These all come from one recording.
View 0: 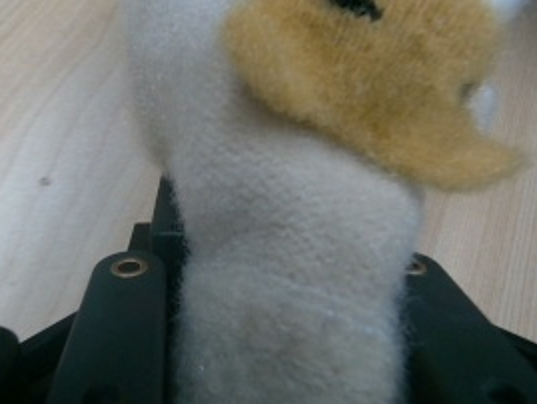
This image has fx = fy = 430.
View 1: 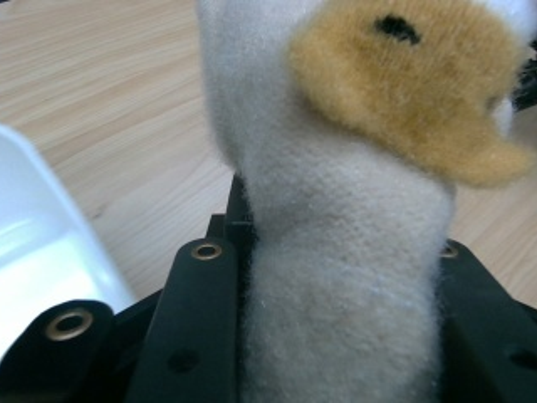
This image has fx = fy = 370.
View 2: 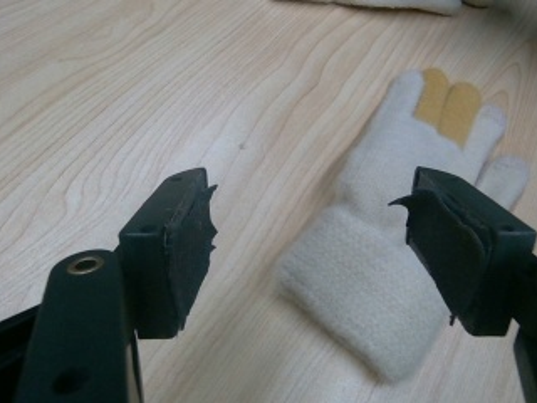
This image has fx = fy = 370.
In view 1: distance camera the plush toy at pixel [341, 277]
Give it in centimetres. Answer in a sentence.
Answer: The distance between the camera and the plush toy at pixel [341, 277] comes out to 6.1 cm.
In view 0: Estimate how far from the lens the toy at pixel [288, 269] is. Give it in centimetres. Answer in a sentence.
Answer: Measured from the camera, the toy at pixel [288, 269] is 6.4 cm away.
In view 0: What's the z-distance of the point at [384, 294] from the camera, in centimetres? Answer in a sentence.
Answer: The point at [384, 294] sits 6.7 cm from the camera.
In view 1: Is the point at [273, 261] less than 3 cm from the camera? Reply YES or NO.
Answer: NO
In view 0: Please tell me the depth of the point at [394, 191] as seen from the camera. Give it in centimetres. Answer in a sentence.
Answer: The range from the camera to the point at [394, 191] is 6.6 cm.
